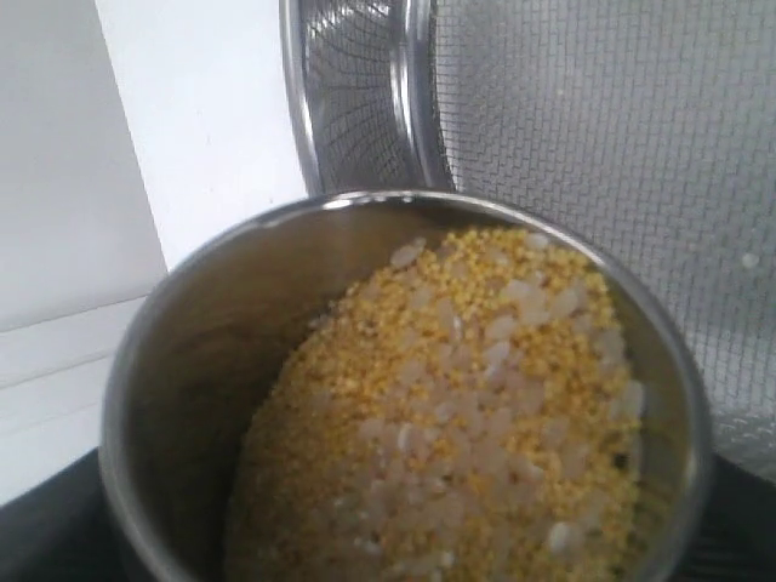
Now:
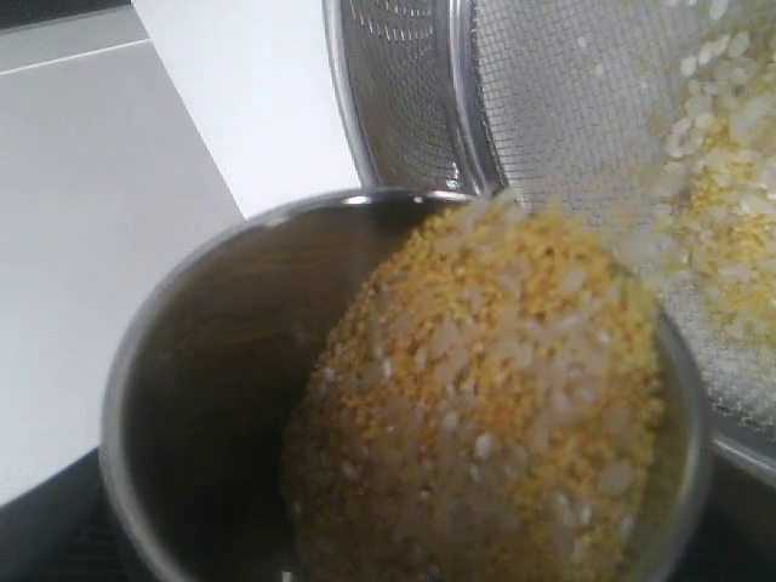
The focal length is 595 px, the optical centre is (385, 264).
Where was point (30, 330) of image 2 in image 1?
out of view
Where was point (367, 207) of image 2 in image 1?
moved
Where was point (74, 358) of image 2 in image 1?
out of view
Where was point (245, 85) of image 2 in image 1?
out of view
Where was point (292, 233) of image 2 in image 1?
moved
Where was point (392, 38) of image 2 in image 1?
out of view
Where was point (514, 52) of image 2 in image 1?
out of view
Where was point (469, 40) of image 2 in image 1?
out of view
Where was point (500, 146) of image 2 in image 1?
[440, 70]
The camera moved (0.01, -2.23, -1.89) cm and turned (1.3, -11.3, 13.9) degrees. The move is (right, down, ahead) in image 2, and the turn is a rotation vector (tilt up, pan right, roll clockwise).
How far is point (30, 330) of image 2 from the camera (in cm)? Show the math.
Same point in image 1: out of view, so can't triangulate
Depth by eye ≈ 77.0 cm
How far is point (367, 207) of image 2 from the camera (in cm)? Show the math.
Same point in image 1: it moved, so can't triangulate
Depth by eye ≈ 10.0 cm
